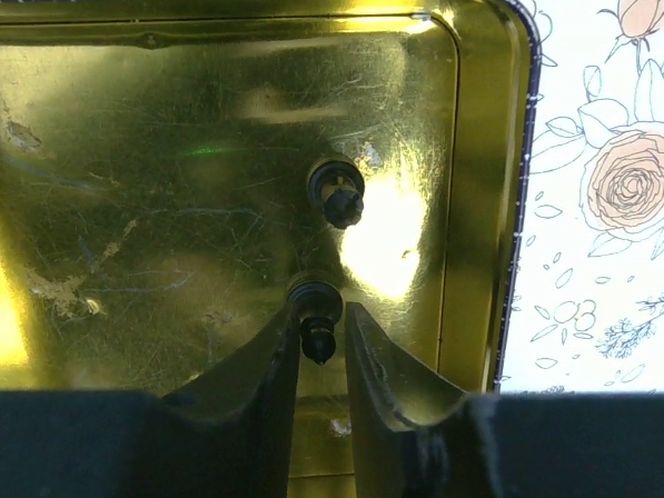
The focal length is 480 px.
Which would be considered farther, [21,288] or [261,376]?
[21,288]

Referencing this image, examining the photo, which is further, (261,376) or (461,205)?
(461,205)

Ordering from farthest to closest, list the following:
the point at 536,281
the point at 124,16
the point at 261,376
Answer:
the point at 536,281, the point at 124,16, the point at 261,376

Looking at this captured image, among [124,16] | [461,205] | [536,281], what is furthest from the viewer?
[536,281]

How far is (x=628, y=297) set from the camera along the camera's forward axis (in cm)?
18.1

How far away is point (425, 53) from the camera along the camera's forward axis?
0.142 metres

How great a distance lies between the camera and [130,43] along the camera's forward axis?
0.440 feet

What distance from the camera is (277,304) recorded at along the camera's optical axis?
167 millimetres

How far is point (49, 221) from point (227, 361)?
0.093 meters

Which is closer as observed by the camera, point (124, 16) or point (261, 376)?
point (261, 376)

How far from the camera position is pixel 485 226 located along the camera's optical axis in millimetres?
131

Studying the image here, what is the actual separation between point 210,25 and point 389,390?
11.0 centimetres

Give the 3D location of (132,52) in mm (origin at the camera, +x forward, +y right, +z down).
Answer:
(135, -56, -55)

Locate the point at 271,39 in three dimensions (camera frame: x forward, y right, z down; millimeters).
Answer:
(137, -17, -60)

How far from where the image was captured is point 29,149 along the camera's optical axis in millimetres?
142

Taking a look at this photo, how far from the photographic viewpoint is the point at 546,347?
186mm

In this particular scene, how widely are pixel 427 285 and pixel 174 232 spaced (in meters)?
0.087

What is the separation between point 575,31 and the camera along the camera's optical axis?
14.6 cm

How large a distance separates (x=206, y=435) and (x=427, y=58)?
0.426 ft

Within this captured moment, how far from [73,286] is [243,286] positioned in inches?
2.21

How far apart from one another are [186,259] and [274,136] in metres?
0.050

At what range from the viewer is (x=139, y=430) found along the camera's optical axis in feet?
0.104

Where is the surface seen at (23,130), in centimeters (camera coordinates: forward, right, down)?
(14.0, -9.1, -3.5)
